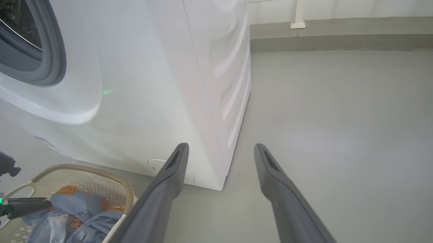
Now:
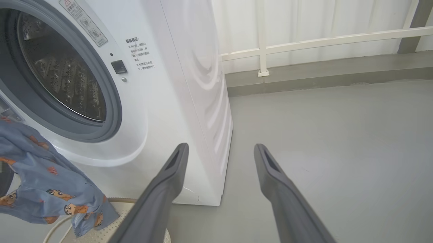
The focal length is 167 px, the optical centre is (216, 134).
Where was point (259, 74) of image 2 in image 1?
[292, 25]
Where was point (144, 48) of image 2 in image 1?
out of view
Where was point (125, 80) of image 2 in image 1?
out of view
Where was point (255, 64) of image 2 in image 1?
[288, 15]
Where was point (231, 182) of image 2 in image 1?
[240, 160]
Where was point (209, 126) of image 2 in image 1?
[219, 74]
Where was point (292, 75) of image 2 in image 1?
[335, 30]
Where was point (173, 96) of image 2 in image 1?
out of view
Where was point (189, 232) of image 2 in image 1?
[179, 217]
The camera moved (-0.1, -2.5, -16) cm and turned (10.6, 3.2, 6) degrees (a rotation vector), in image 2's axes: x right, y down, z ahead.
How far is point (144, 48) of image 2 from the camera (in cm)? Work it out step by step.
Same point in image 1: out of view, so can't triangulate
Estimated depth ≈ 24.3 cm
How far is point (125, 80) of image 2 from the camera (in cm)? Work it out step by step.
Same point in image 1: out of view, so can't triangulate
Estimated depth ≈ 30.1 cm
